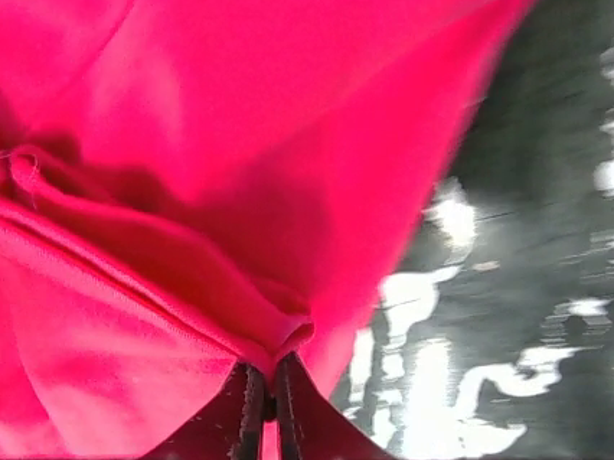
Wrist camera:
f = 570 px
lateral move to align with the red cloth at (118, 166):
3.7 centimetres left
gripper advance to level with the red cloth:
3.2 centimetres
